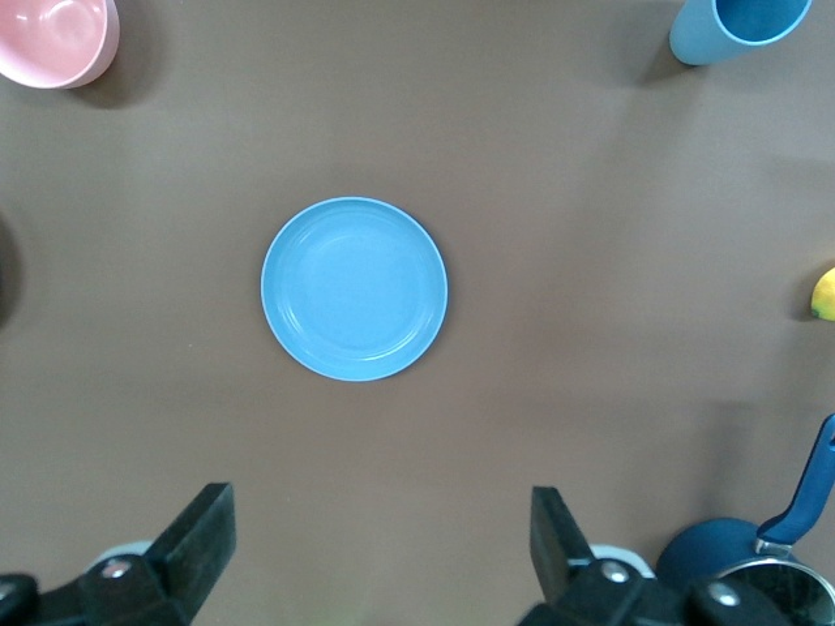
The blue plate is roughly 20.5 cm across.
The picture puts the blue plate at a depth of 55.8 cm.
